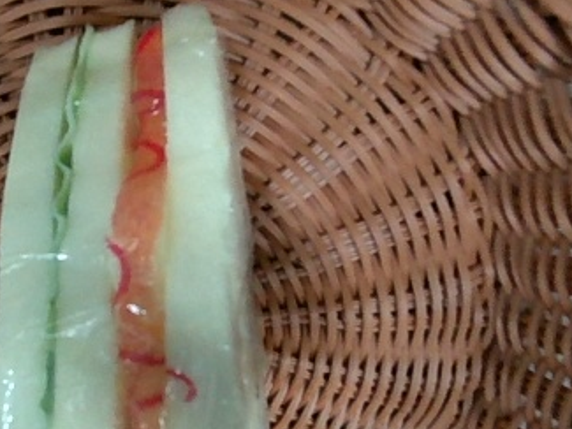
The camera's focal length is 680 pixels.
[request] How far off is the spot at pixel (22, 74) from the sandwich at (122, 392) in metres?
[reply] about 0.104 m
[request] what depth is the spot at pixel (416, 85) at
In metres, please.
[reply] about 0.186 m
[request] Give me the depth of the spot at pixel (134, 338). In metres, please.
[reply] about 0.124 m
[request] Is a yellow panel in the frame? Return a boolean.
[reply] false
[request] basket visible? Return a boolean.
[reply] true
